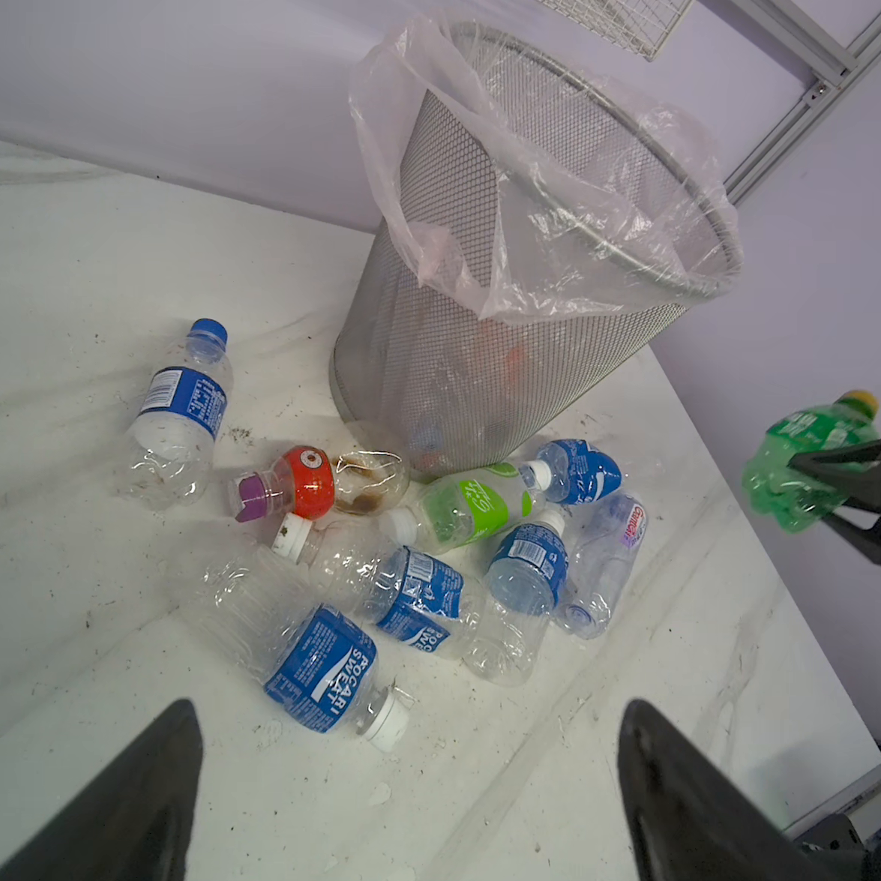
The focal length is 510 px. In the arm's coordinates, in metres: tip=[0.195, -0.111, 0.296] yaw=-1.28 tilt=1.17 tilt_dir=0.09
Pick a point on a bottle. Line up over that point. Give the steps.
Bottle: at (186, 401)
Where the gripper would land: (205, 827)
Error right in the picture ≈ -0.076 m
Error up in the picture ≈ 0.231 m
Picture right, in the arm's axes = (cos(yaw), sin(yaw)) = (cos(-1.28), sin(-1.28)) = (0.287, -0.958)
Picture up, in the arm's axes = (-sin(yaw), cos(yaw)) = (0.958, 0.287)
Move = error right * picture right + error up * picture up = -0.076 * (0.287, -0.958) + 0.231 * (0.958, 0.287) = (0.199, 0.139) m
Goal = tip + move = (0.195, -0.111) + (0.199, 0.139) = (0.394, 0.028) m
Distance to move = sqrt(0.199^2 + 0.139^2) = 0.243 m
Already lined up (within 0.02 m)? 0.243 >= 0.02, so no
